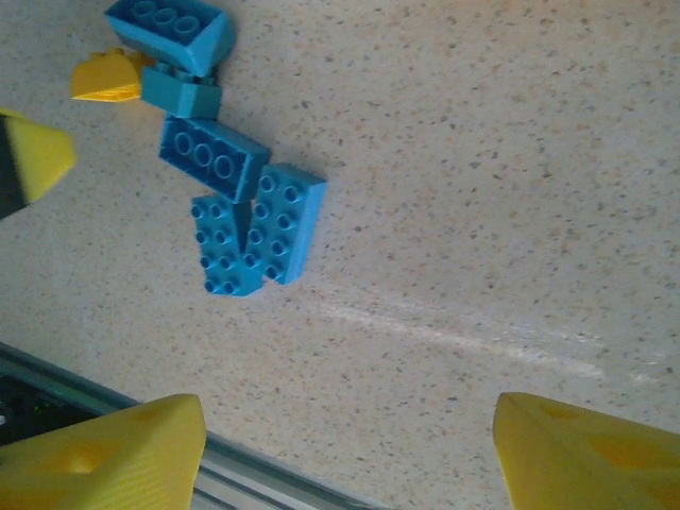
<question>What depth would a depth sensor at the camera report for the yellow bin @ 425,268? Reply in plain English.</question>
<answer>I can't find the yellow bin in this picture.</answer>
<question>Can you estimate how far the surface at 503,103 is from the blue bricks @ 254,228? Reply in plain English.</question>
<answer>~14.2 cm</answer>
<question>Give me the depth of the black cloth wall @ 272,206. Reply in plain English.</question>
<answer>I don't see any black cloth wall in this image.</answer>
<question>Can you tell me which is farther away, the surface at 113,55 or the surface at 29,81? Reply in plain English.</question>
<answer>I'd go with the surface at 29,81.</answer>
